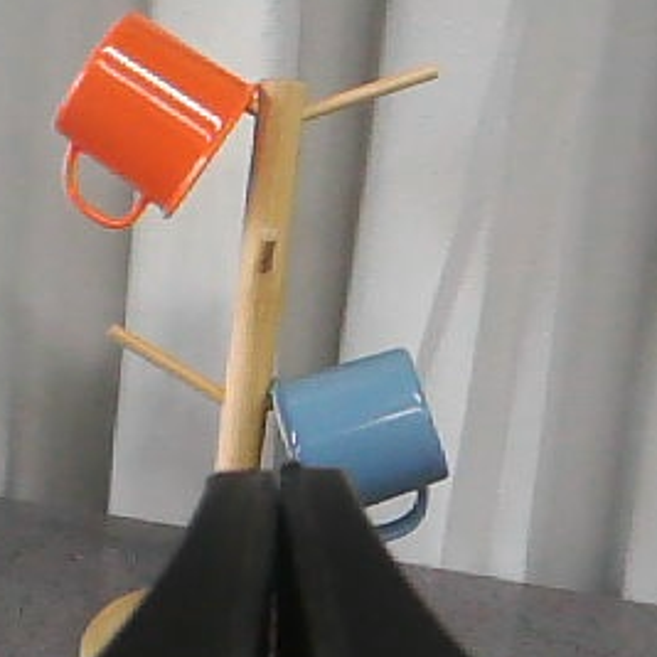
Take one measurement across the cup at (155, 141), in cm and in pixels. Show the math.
True size ~ 6.7 cm
Edge pixels: (75, 87), (202, 172)
Apparent size = sqrt((202 - 75)**2 + (172 - 87)**2) = 153 px
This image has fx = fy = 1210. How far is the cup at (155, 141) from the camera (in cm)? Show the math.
Depth = focal length * true size / apparent size = 1210 * 6.7 / 153 = 53.0 cm
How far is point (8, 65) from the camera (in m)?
0.706
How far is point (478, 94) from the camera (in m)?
0.664
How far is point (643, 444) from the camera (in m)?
0.706
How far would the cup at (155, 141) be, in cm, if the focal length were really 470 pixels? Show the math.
Depth = focal length * true size / apparent size = 470 * 6.7 / 153 = 20.6 cm
